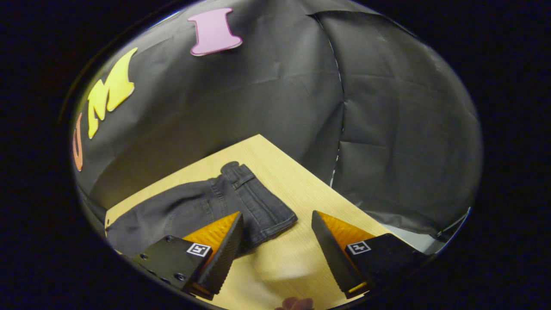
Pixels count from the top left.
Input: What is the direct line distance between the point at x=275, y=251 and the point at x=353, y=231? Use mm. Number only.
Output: 99
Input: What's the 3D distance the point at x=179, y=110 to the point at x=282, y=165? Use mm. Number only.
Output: 331
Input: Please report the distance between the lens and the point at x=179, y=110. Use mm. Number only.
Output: 293
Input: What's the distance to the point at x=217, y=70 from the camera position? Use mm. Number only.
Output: 285
